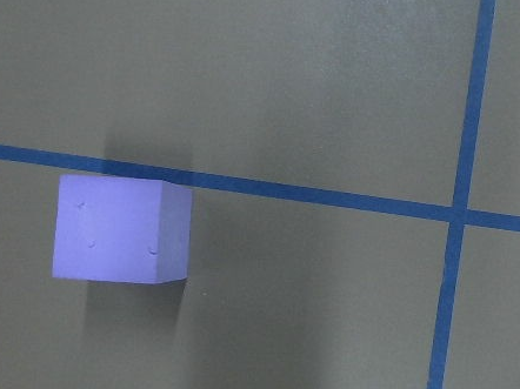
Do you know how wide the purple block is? 0.079m
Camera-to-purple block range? 0.314m
